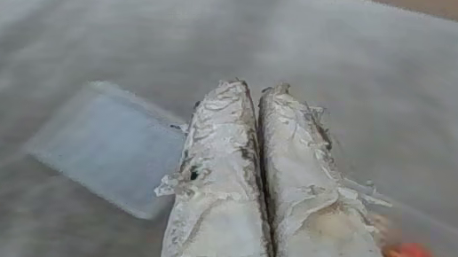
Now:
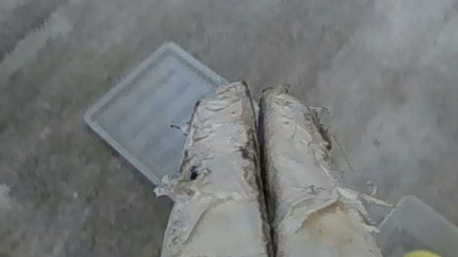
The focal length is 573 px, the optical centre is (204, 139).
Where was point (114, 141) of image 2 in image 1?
[55, 163]
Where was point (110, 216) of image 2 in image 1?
[56, 223]
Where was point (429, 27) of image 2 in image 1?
[310, 44]
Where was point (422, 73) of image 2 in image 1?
[309, 78]
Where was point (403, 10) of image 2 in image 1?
[289, 35]
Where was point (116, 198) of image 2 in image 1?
[61, 208]
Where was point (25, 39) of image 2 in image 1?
out of view
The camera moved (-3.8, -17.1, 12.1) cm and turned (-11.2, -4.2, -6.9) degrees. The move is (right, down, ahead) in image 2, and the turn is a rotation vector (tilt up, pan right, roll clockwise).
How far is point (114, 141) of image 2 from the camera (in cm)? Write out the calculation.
Match in image 1: (55, 163)
Lens distortion: small
Without the rotation = (55, 163) rotated by (11.2, 4.2, 6.9) degrees = (102, 35)
Disparity in y = 35 - 141 = -106 px
Pixels from centre = 35 - 139 = -104 px
Depth = (focal length · move down - pixels from centre · move ahead) / disparity = (573 · (-17.1) - (-104) · 12.1) / (-106) = (-9798.3 - (-1258.4)) / (-106) = -8539.9 / (-106) = 80.6 cm
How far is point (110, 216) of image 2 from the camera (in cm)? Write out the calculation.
Match in image 1: (56, 223)
Lens distortion: small
Without the rotation = (56, 223) rotated by (11.2, 4.2, 6.9) degrees = (99, 95)
Disparity in y = 95 - 216 = -121 px
Pixels from centre = 95 - 139 = -44 px
Depth = (focal length · move down - pixels from centre · move ahead) / disparity = (573 · (-17.1) - (-44) · 12.1) / (-121) = (-9798.3 - (-532.4)) / (-121) = -9265.9 / (-121) = 76.6 cm
